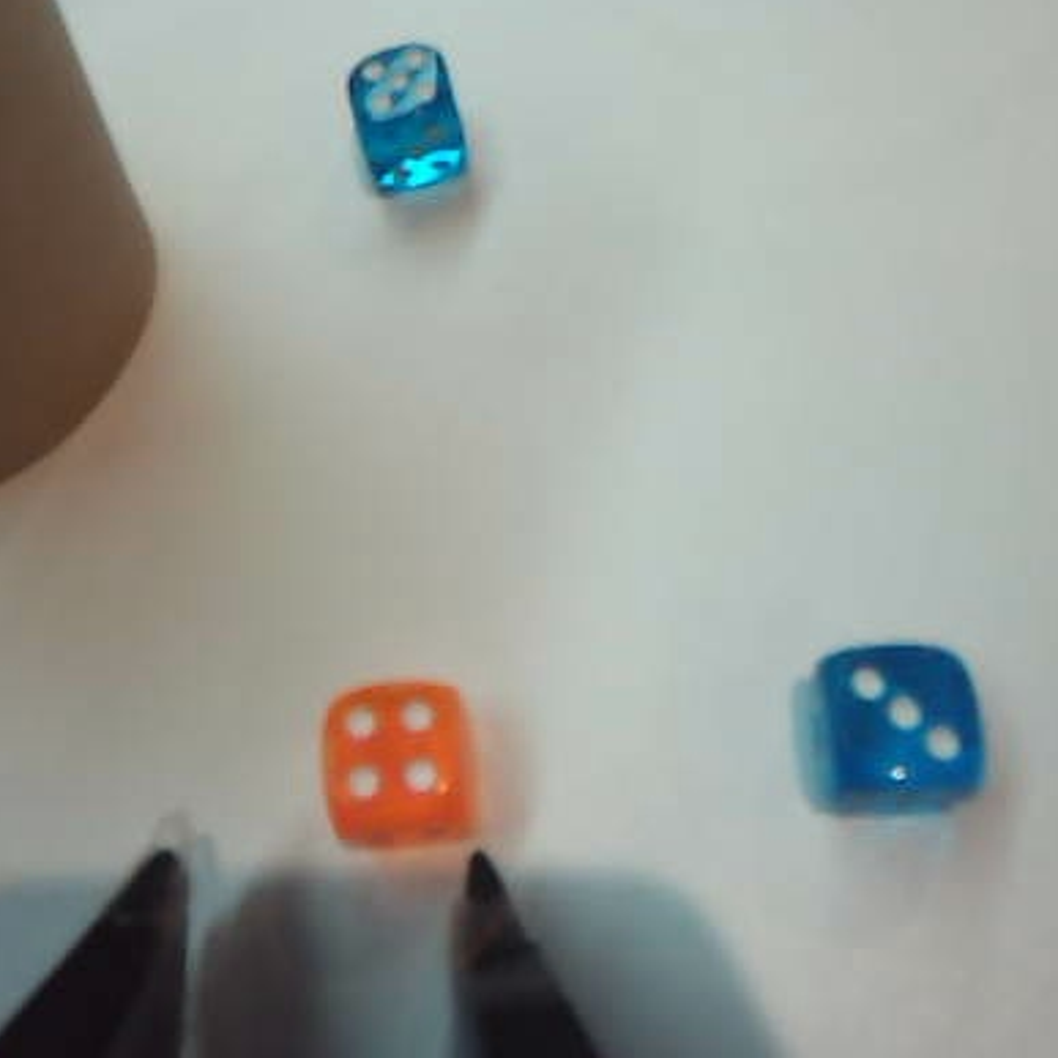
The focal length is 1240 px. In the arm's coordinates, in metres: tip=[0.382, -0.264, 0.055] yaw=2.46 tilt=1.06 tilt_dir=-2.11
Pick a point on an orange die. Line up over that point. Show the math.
Orange die: pixel (403, 766)
Going straight down, the gripper lands at: (374, 932)
Gap right in the image ≈ 0.005 m
Gap up in the image ≈ 0.011 m
Image right, in the arm's axes = (cos(yaw), sin(yaw)) = (cos(2.46), sin(2.46)) = (-0.777, 0.630)
Image up, in the arm's axes = (-sin(yaw), cos(yaw)) = (-0.630, -0.777)
Move = gap right × image right + gap up × image up = 0.005 × (-0.777, 0.630) + 0.011 × (-0.630, -0.777) = (-0.011, -0.005) m
Goal = tip + move = (0.382, -0.264) + (-0.011, -0.005) = (0.371, -0.269) m
Distance to move = √((-0.011)² + (-0.005)²) = 0.012 m
Lined up before the move (within 0.02 m)? 0.012 < 0.02, so yes
